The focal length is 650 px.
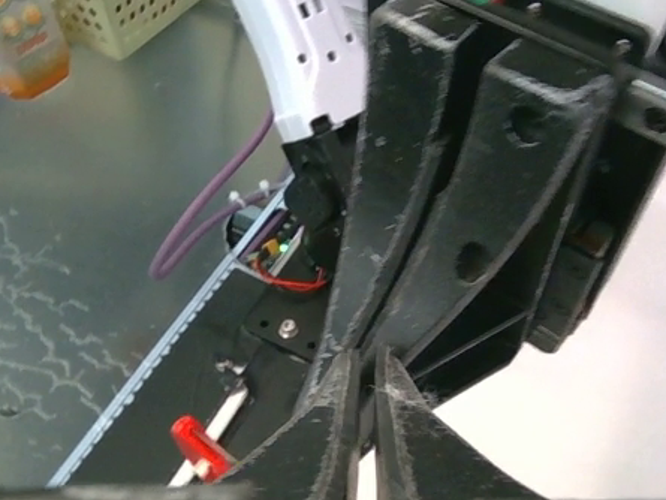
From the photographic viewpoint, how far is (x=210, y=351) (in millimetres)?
476

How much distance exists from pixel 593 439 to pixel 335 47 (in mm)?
310

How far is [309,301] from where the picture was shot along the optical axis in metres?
0.493

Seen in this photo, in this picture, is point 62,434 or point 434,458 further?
point 62,434

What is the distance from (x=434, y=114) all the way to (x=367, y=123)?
0.060 feet

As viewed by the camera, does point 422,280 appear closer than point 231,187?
Yes

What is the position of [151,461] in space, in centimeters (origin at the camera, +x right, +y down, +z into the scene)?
(-11.9, 14.0, 42.5)

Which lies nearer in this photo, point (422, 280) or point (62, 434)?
point (422, 280)

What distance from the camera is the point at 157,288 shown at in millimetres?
511

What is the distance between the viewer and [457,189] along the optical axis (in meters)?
0.134

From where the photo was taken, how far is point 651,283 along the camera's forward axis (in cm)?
50.7

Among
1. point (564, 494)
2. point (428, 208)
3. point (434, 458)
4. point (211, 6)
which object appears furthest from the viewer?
point (211, 6)

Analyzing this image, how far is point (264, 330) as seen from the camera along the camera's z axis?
479mm

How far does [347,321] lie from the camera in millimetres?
155

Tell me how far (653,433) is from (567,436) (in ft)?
0.200

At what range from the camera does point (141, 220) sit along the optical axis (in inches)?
21.77

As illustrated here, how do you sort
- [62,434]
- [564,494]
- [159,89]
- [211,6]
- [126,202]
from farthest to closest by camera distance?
[211,6], [159,89], [126,202], [62,434], [564,494]

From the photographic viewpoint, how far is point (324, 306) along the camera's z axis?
0.489 meters

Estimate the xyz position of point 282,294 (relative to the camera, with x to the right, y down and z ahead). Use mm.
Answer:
(-38, 34, 497)

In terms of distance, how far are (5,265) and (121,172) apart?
0.125m

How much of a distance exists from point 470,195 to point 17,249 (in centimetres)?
49.3

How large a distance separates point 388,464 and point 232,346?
0.402 meters

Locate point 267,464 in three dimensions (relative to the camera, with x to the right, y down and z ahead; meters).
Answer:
(-0.009, 0.028, 0.083)
